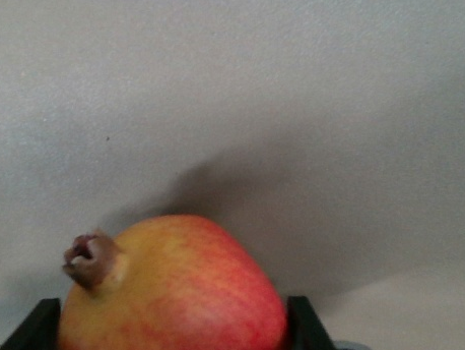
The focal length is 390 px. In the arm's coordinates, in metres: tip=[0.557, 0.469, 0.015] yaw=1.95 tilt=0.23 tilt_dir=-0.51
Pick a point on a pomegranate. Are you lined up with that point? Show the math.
Pomegranate: pixel (175, 314)
Where the gripper would land: (182, 288)
Offset right in the picture ≈ 0.012 m
Offset up in the picture ≈ 0.030 m (measured in the arm's xy plane; from this camera angle, the point appears below the landing spot)
Picture right, in the arm's axes = (cos(yaw), sin(yaw)) = (cos(1.95), sin(1.95)) = (-0.370, 0.929)
Picture up, in the arm's axes = (-sin(yaw), cos(yaw)) = (-0.929, -0.370)
Move = offset right × picture right + offset up × picture up = 0.012 × (-0.370, 0.929) + 0.030 × (-0.929, -0.370) = (-0.032, 0.000) m
Target = tip + move = (0.557, 0.469) + (-0.032, 0.000) = (0.525, 0.469) m
Length of the move = √((-0.032)² + 0.000²) = 0.032 m
Lined up (within 0.02 m)? 0.032 ≥ 0.02, so no
